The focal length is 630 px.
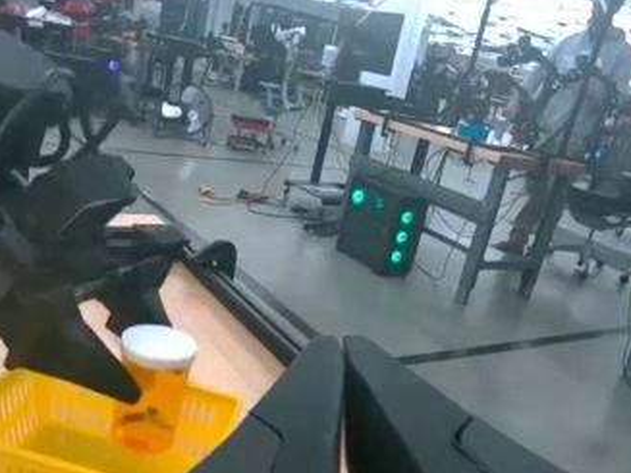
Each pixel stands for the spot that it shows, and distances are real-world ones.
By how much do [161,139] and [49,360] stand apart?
181.89 inches

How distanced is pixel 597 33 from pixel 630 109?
62.8 cm

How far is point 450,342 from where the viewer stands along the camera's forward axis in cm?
302.9

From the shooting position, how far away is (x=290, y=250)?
3837 mm

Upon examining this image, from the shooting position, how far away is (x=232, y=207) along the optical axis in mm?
4310

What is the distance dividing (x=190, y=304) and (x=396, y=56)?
337.3 cm

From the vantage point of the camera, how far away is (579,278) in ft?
14.684

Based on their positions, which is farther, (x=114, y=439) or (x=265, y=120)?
(x=265, y=120)

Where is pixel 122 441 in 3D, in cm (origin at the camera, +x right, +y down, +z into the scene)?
(-12.4, 13.1, 38.5)

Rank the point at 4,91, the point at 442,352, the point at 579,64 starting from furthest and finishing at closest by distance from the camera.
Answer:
the point at 579,64, the point at 442,352, the point at 4,91

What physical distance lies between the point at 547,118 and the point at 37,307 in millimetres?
3645

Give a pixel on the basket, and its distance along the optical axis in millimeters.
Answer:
[54, 437], 420 millimeters

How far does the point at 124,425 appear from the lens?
0.379 meters

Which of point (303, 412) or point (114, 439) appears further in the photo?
point (114, 439)

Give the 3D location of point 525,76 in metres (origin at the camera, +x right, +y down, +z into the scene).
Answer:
(1.153, -0.879, 3.555)

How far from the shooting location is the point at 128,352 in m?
0.360

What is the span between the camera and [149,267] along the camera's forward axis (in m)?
0.408

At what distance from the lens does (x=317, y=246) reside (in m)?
4.048
